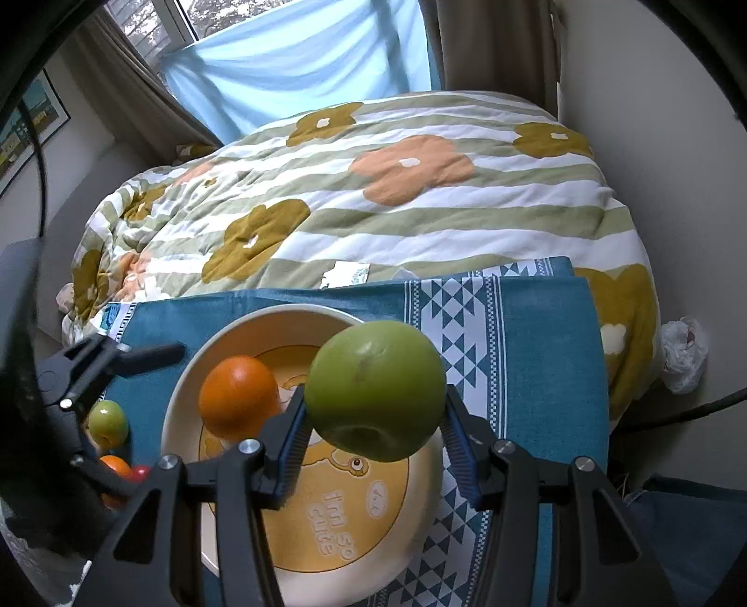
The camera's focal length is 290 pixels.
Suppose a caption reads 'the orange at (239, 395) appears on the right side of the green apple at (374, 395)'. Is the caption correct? No.
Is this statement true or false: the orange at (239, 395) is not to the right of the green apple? True.
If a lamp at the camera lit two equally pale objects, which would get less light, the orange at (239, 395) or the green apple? The orange.
